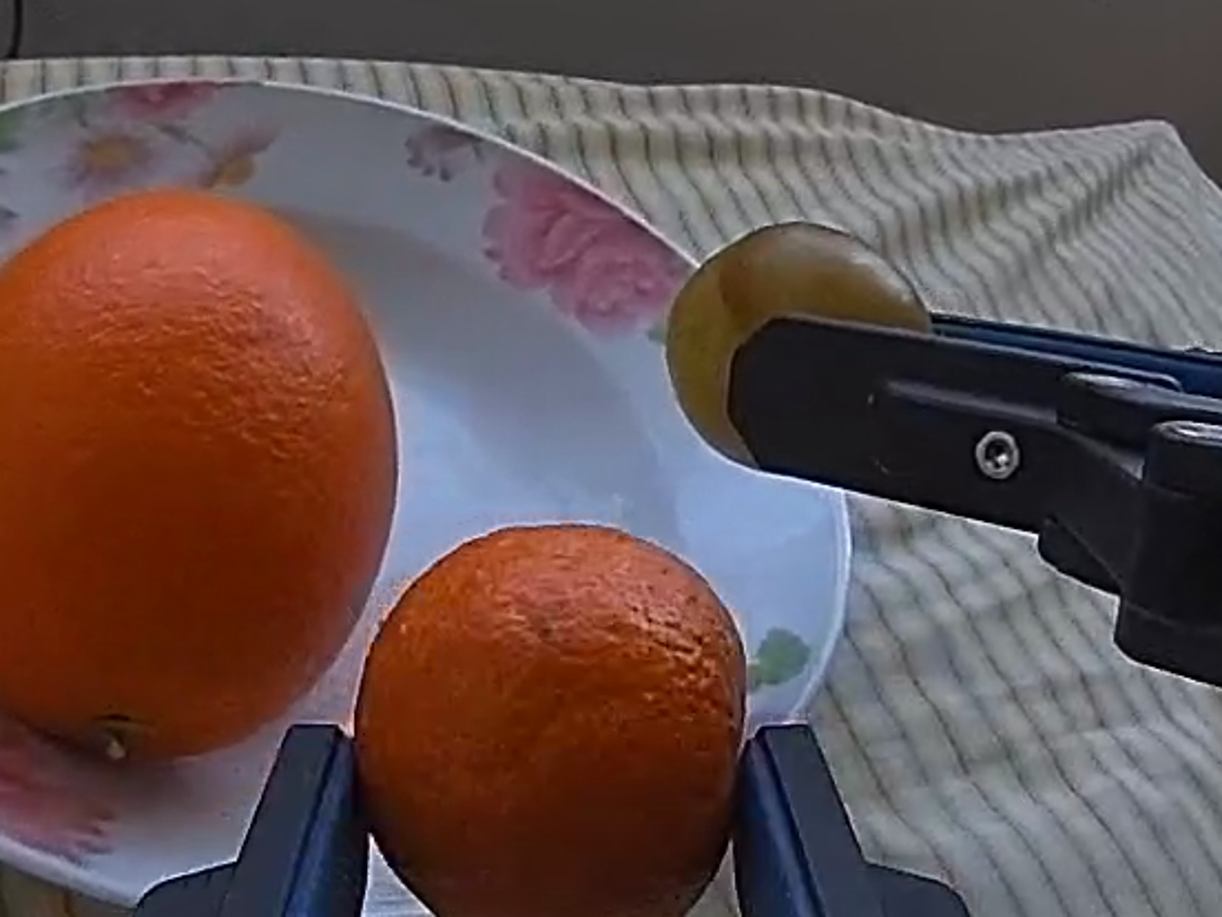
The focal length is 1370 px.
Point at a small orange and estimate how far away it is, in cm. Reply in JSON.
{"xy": [552, 771], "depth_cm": 10.6}
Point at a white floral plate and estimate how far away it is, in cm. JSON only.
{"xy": [581, 472], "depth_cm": 24.0}
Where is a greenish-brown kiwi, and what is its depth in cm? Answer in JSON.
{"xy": [773, 295], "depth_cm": 16.3}
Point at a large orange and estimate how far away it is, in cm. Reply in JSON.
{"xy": [153, 472], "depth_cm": 14.9}
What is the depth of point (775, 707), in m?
0.183
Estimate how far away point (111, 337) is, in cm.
15.2
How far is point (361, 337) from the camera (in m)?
0.176
